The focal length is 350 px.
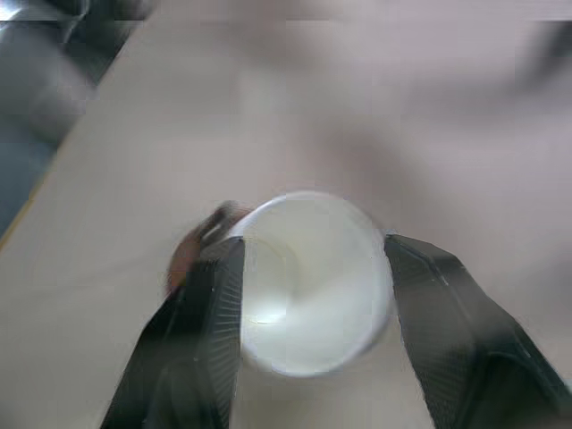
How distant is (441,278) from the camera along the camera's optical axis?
6.9 centimetres

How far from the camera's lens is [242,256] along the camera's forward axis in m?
0.096

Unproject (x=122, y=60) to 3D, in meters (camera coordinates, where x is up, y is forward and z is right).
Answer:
(0.118, 0.268, -0.122)

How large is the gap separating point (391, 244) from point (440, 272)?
0.021m

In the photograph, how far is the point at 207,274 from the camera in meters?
0.073

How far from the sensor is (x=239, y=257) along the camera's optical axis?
9.0 cm

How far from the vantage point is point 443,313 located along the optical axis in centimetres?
6.8

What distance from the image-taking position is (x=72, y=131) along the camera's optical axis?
0.246m

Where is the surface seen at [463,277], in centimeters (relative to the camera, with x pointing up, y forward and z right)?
(-1.2, 6.9, 3.6)

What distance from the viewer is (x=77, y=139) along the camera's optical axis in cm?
24.5

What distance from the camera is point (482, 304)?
0.208 ft

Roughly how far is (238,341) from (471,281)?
0.051 meters

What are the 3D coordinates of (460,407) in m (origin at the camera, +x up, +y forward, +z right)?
(-0.035, 0.064, 0.033)

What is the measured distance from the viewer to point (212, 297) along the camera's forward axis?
0.221 ft
